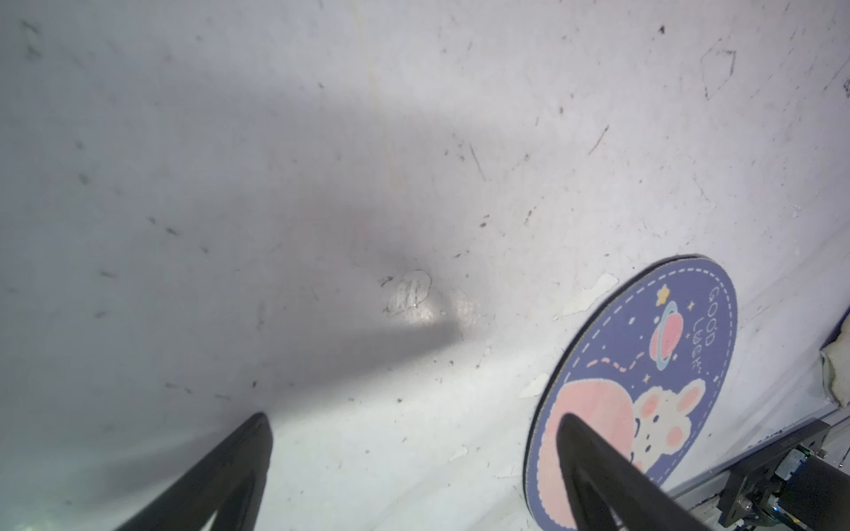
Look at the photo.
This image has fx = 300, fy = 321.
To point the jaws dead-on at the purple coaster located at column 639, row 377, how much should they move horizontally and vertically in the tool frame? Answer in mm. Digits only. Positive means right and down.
(126, 45)
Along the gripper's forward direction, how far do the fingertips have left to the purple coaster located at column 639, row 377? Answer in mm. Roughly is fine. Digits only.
62
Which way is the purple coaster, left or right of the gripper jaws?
right
